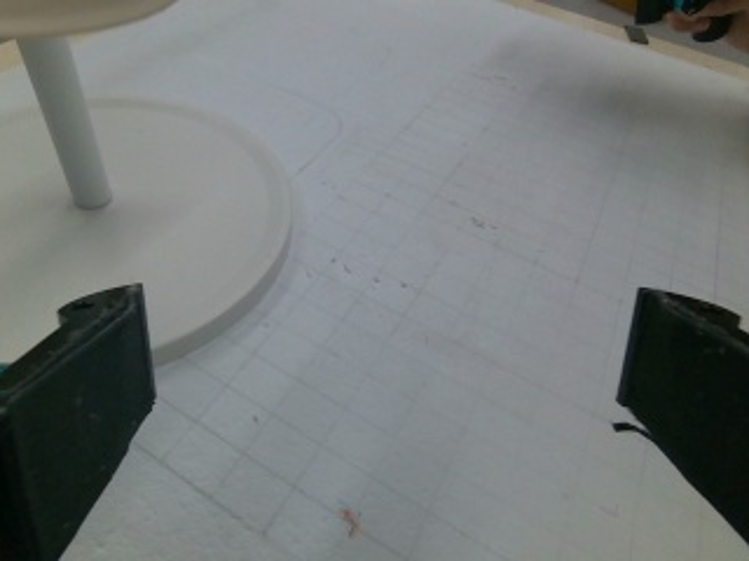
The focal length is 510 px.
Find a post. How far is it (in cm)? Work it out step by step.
Pixel: (66, 129)
Endpoints: (48, 128), (88, 114)
Apparent size = sqrt((88 - 48)**2 + (128 - 114)**2) = 42 px
Actual size ~ 1.8 cm
Depth = focal length * actual size / apparent size = 510 * 1.8 / 42 = 21.9 cm
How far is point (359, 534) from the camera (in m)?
0.182
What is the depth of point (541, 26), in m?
0.533
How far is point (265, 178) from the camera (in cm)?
29.4
